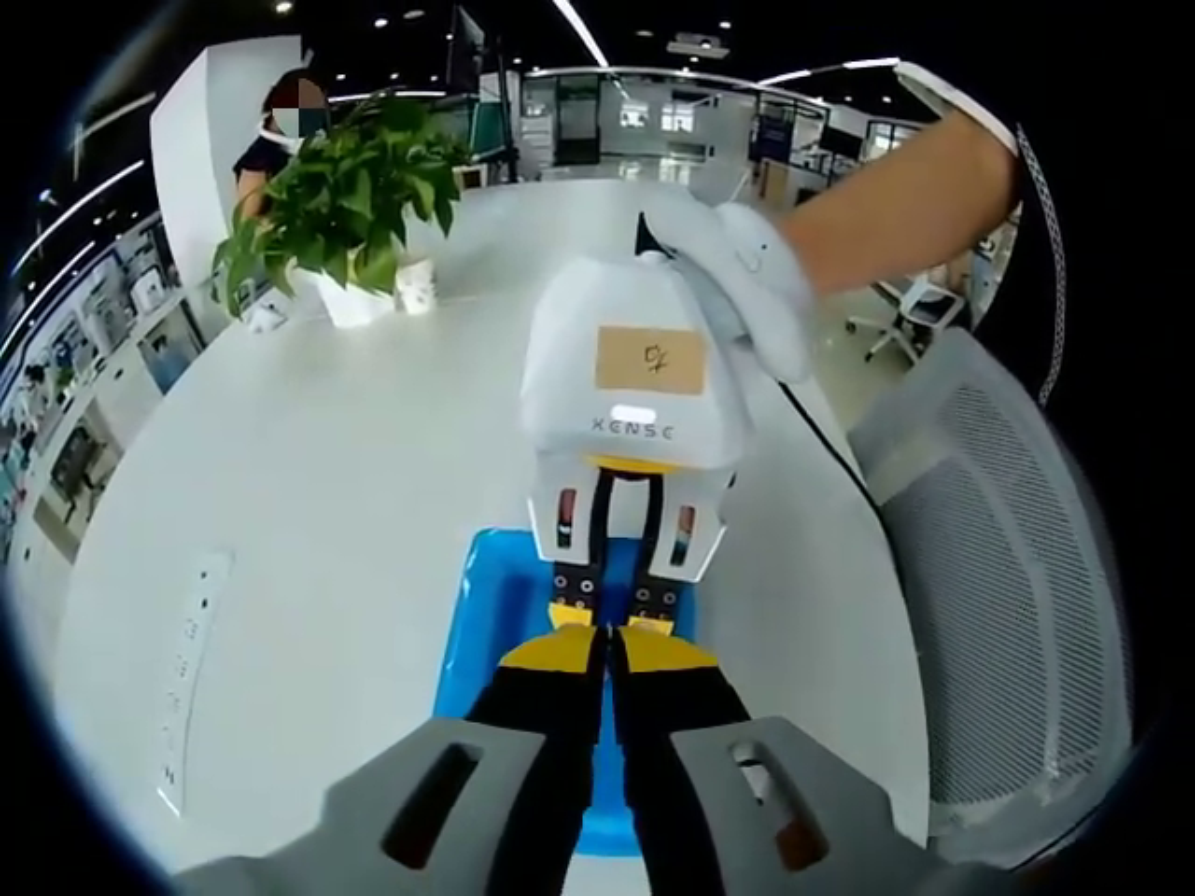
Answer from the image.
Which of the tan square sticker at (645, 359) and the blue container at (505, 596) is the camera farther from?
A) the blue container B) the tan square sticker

A) the blue container

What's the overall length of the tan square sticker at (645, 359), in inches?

1.0 in.

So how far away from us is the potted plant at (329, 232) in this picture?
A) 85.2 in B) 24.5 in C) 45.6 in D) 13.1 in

D) 13.1 in

